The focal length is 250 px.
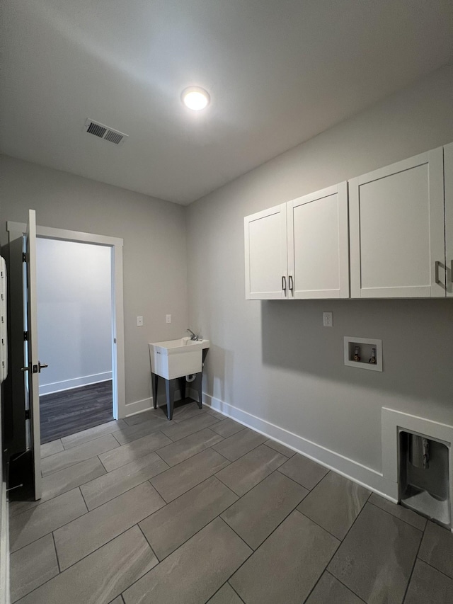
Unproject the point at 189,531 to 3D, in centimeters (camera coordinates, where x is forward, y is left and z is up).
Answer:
(148, 22, -138)

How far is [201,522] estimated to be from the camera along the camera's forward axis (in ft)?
5.04

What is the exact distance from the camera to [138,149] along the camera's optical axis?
2.21 m

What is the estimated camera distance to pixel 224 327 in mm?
2988

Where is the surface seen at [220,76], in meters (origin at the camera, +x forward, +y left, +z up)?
(1.51, 0.04, 1.38)

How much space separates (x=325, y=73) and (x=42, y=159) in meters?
2.50

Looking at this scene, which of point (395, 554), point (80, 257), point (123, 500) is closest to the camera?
point (395, 554)

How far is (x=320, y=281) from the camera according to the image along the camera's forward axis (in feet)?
5.74

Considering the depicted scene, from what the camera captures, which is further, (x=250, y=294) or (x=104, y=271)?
(x=104, y=271)

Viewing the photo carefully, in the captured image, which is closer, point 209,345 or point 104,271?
point 209,345

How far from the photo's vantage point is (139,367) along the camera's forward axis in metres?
3.11

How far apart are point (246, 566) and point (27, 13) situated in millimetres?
2921

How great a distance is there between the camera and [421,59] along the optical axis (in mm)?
1416

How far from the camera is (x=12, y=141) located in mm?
2047

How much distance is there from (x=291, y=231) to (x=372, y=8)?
1.14 meters

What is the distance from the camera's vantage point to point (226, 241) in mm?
2922

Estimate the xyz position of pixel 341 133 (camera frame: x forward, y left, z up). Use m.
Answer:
(1.92, -0.90, 1.31)

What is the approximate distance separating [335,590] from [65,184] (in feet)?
12.1

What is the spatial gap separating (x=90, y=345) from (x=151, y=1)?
440 centimetres

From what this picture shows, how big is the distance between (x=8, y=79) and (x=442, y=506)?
3775 millimetres

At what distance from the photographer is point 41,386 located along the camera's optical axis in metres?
3.81

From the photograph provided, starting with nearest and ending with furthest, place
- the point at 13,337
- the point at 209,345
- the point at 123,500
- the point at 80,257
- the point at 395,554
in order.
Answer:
the point at 395,554 < the point at 123,500 < the point at 13,337 < the point at 209,345 < the point at 80,257
